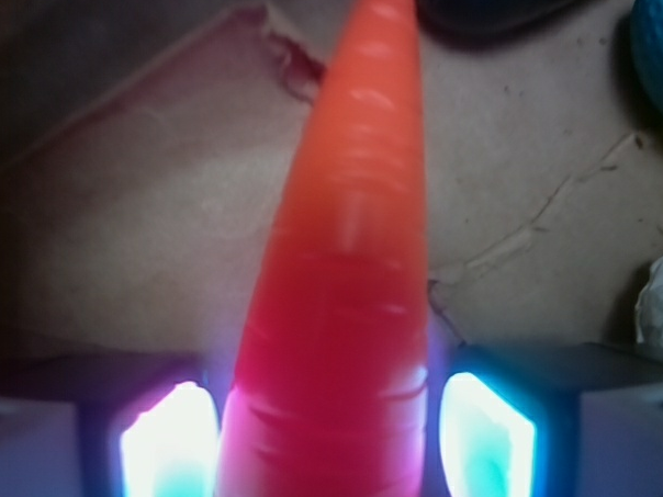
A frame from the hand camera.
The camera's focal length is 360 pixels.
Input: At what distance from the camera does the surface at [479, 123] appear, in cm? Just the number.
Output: 7
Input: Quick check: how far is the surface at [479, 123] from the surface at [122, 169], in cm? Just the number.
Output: 7
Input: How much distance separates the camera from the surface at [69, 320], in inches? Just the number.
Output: 2
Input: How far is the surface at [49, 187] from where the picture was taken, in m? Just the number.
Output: 0.06
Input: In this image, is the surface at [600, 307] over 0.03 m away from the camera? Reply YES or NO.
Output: YES
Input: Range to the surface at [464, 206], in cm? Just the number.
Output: 7
